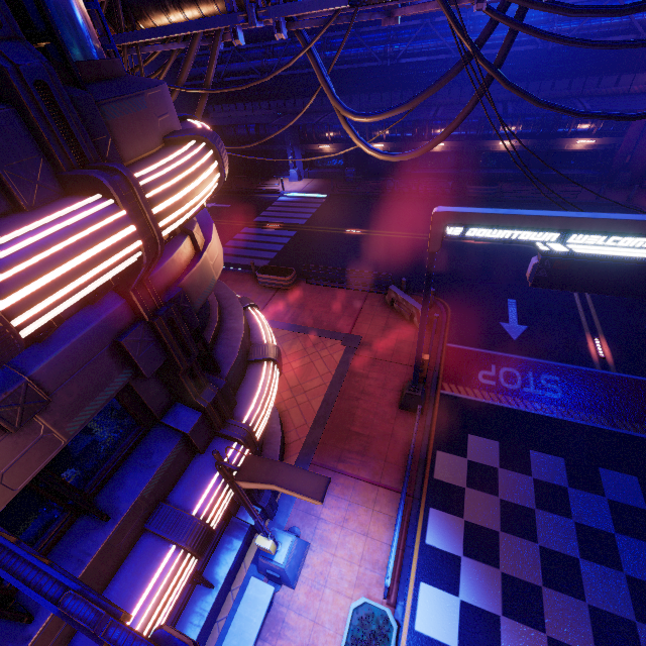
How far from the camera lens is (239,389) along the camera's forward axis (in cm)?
717

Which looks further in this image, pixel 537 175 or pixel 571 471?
pixel 537 175

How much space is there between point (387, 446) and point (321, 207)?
21.5 metres

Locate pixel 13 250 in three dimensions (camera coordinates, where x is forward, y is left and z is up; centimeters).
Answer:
(244, 234, 55)

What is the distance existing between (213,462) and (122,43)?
10.3 metres

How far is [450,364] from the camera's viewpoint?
43.4 ft

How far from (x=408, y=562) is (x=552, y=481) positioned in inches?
197

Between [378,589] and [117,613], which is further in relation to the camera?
[378,589]

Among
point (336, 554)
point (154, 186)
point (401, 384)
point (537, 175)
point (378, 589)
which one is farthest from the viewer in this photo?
point (537, 175)

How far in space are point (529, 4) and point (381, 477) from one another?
1134 centimetres

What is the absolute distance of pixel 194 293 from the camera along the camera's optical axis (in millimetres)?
5414

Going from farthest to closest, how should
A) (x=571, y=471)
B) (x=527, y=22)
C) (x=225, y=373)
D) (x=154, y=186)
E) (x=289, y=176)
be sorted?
(x=289, y=176)
(x=527, y=22)
(x=571, y=471)
(x=225, y=373)
(x=154, y=186)

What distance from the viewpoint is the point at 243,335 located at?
7.56 m

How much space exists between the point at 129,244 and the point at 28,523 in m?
4.03

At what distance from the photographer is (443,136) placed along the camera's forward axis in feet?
25.6

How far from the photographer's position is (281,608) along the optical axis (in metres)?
7.92

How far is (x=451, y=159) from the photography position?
27.7 meters

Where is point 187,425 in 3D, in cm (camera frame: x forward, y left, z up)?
(568, 239, -180)

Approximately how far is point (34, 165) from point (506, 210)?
296 inches

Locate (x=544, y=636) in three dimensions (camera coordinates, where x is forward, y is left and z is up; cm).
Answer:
(724, -497, -702)

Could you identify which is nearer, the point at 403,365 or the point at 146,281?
the point at 146,281

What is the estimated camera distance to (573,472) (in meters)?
9.70

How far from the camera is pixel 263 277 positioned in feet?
59.3
